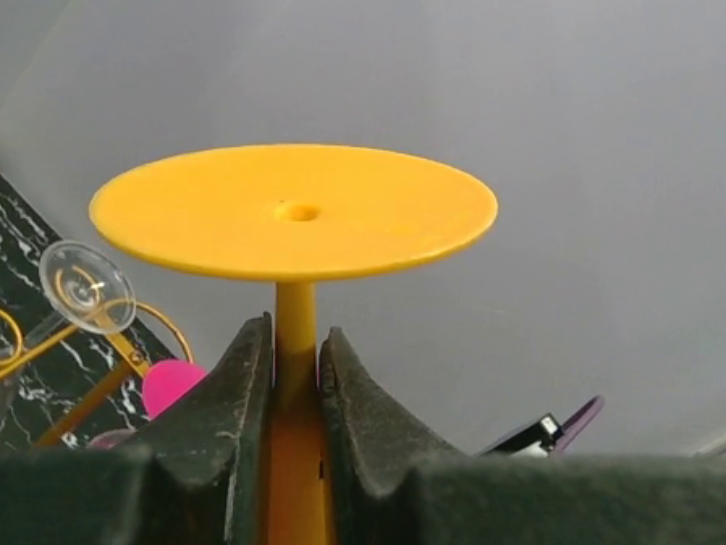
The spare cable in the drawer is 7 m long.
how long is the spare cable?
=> 7 m
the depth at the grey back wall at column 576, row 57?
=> 73.1 cm.
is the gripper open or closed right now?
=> Closed on an object
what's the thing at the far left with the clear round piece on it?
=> It looks like a yellow-gold metal rack holding a clear glass.
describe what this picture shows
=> A dark gripper holds a yellow stem topped with a flat round disc in front of a plain grey surface, with a gold wire rack, a clear glass and a pink object on the left and a small dark item with a purple loop on the right.
